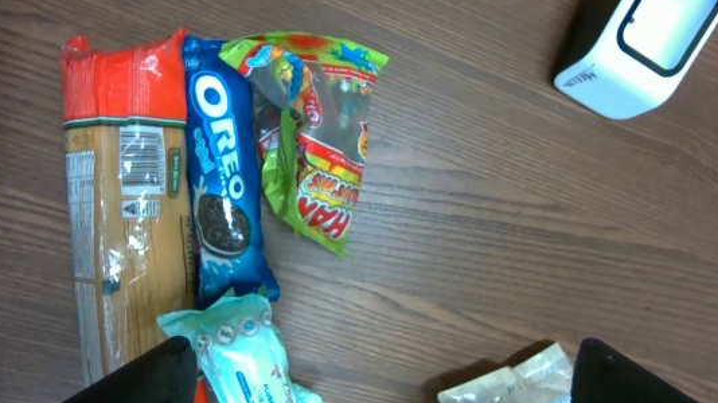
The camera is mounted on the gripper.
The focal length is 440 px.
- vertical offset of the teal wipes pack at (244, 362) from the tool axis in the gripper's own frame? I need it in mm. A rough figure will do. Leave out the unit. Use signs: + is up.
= -150
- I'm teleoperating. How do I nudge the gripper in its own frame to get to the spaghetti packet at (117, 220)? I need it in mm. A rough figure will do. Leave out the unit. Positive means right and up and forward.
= [-164, -55, 170]
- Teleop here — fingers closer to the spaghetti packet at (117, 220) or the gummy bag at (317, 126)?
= gummy bag
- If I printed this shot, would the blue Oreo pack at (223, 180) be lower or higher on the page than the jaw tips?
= higher
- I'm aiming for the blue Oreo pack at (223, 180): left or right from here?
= left
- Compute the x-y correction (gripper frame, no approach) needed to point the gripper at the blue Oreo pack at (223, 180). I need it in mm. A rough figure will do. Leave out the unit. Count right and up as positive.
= [-107, -43]
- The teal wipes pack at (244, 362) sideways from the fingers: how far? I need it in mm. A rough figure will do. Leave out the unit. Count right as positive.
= -90
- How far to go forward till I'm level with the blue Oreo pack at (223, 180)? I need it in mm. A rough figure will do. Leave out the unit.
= 207
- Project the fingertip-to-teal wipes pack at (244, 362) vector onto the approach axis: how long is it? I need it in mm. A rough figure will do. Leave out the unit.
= 146
